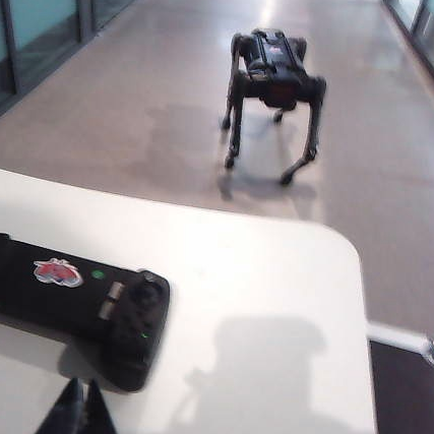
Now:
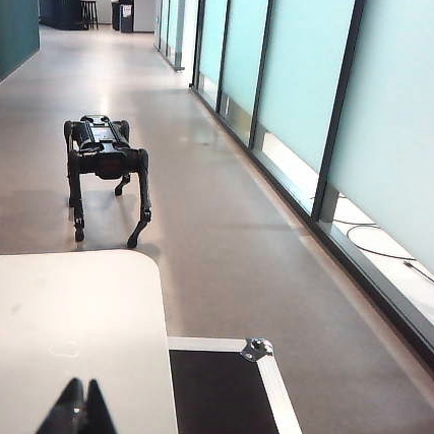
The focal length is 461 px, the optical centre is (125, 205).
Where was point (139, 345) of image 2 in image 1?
[336, 347]
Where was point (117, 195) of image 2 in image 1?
[276, 122]
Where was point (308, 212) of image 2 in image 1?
out of view
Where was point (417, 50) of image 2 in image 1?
out of view
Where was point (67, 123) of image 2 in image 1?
[237, 37]
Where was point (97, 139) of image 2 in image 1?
[269, 60]
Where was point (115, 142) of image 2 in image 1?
[289, 65]
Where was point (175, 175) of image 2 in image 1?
[346, 106]
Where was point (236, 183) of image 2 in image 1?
[421, 126]
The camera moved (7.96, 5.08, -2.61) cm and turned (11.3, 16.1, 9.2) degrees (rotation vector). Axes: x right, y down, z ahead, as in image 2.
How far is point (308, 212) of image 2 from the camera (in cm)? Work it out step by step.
In image 1: out of view, so can't triangulate
Depth by eye ≈ 220.2 cm
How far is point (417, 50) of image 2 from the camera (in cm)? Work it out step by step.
In image 1: out of view, so can't triangulate
Depth by eye ≈ 147.7 cm
